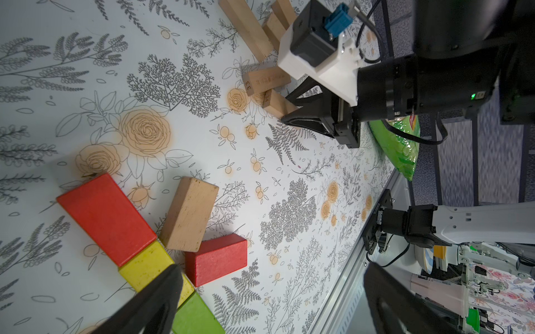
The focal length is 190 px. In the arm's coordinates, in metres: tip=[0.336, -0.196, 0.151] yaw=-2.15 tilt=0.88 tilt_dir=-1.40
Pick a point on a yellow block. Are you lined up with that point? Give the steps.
Yellow block: at (151, 261)
Going straight down, the gripper lands at: (195, 232)
Gap right in the image ~ -0.035 m
Gap up in the image ~ -0.016 m
Image right, in the arm's axes = (cos(yaw), sin(yaw)) = (cos(-2.15), sin(-2.15)) = (-0.547, -0.837)
Image up, in the arm's axes = (-sin(yaw), cos(yaw)) = (0.837, -0.547)
Move = gap right * image right + gap up * image up = -0.035 * (-0.547, -0.837) + (-0.016) * (0.837, -0.547) = (0.006, 0.038) m
New position = tip + move = (0.336, -0.196) + (0.006, 0.038) = (0.342, -0.158) m
Length of the move = sqrt(0.006**2 + 0.038**2) = 0.038 m
Lined up (within 0.02 m)? 0.038 >= 0.02, so no
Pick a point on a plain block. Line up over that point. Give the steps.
Plain block: at (194, 199)
Going straight down, the gripper lands at: (195, 232)
Gap right in the image ~ -0.004 m
Gap up in the image ~ 0.027 m
Image right, in the arm's axes = (cos(yaw), sin(yaw)) = (cos(-2.15), sin(-2.15)) = (-0.547, -0.837)
Image up, in the arm's axes = (-sin(yaw), cos(yaw)) = (0.837, -0.547)
Move = gap right * image right + gap up * image up = -0.004 * (-0.547, -0.837) + 0.027 * (0.837, -0.547) = (0.025, -0.011) m
New position = tip + move = (0.336, -0.196) + (0.025, -0.011) = (0.361, -0.207) m
Length of the move = sqrt(0.025**2 + (-0.011)**2) = 0.027 m
Lined up before the move (within 0.02 m)? 0.027 >= 0.02, so no
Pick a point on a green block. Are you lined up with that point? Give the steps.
Green block: at (196, 320)
Going straight down, the gripper lands at: (195, 232)
Gap right in the image ~ 0.003 m
Gap up in the image ~ -0.076 m
Image right, in the arm's axes = (cos(yaw), sin(yaw)) = (cos(-2.15), sin(-2.15)) = (-0.547, -0.837)
Image up, in the arm's axes = (-sin(yaw), cos(yaw)) = (0.837, -0.547)
Move = gap right * image right + gap up * image up = 0.003 * (-0.547, -0.837) + (-0.076) * (0.837, -0.547) = (-0.065, 0.039) m
New position = tip + move = (0.336, -0.196) + (-0.065, 0.039) = (0.271, -0.157) m
Length of the move = sqrt((-0.065)**2 + 0.039**2) = 0.076 m
Lined up (within 0.02 m)? 0.076 >= 0.02, so no
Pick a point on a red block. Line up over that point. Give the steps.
Red block: at (97, 204)
Going straight down, the gripper lands at: (195, 232)
Gap right in the image ~ -0.069 m
Gap up in the image ~ 0.028 m
Image right, in the arm's axes = (cos(yaw), sin(yaw)) = (cos(-2.15), sin(-2.15)) = (-0.547, -0.837)
Image up, in the arm's axes = (-sin(yaw), cos(yaw)) = (0.837, -0.547)
Move = gap right * image right + gap up * image up = -0.069 * (-0.547, -0.837) + 0.028 * (0.837, -0.547) = (0.061, 0.042) m
New position = tip + move = (0.336, -0.196) + (0.061, 0.042) = (0.397, -0.154) m
Length of the move = sqrt(0.061**2 + 0.042**2) = 0.074 m
Lined up before the move (within 0.02 m)? 0.074 >= 0.02, so no
